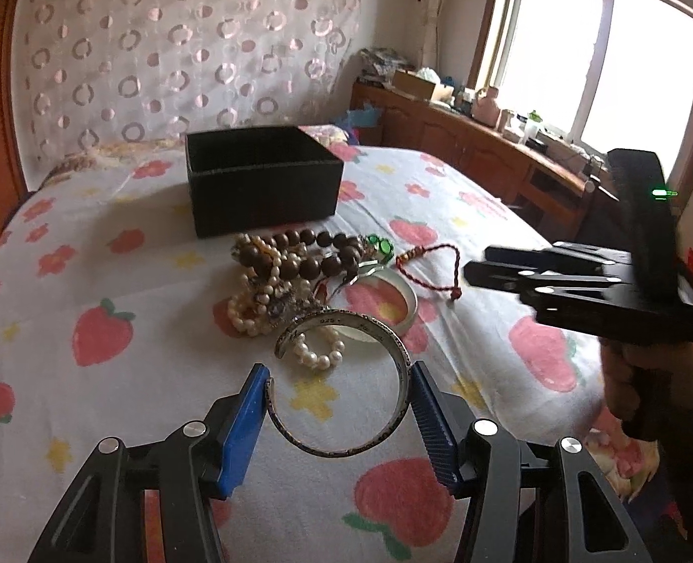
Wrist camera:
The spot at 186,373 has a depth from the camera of 0.144m.
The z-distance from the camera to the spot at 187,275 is 0.197m.
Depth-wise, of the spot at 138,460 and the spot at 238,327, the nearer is the spot at 138,460.
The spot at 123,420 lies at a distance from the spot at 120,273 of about 0.119m.
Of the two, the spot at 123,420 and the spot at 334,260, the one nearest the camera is the spot at 123,420.
